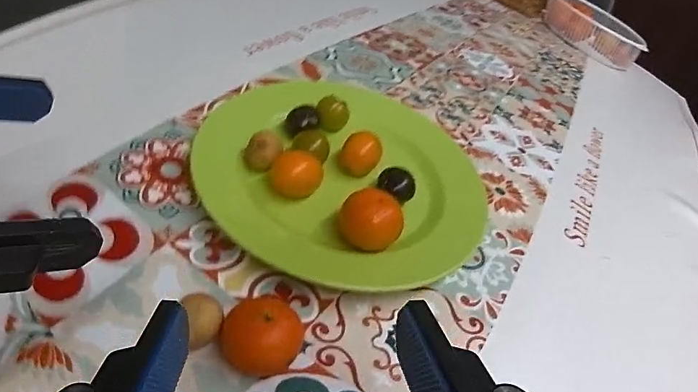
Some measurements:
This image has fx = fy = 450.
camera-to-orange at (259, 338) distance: 0.205 metres
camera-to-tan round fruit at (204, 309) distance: 0.214 metres
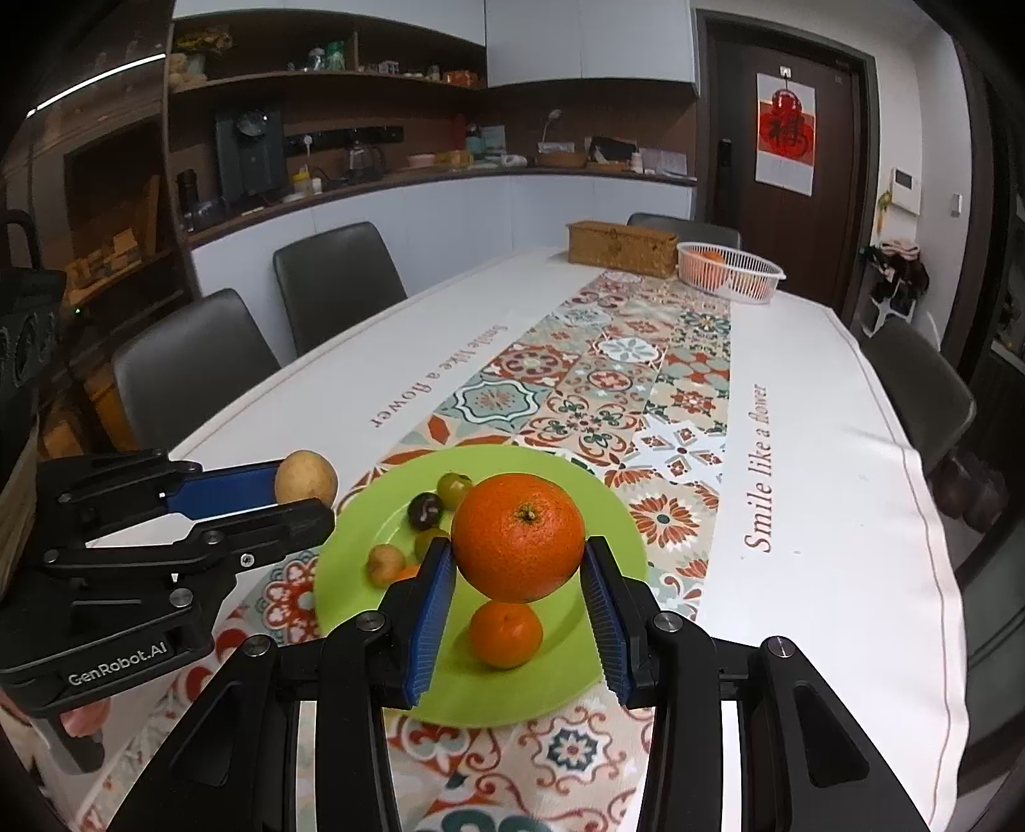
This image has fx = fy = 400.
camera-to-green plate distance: 0.179 metres
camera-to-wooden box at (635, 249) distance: 0.807 metres
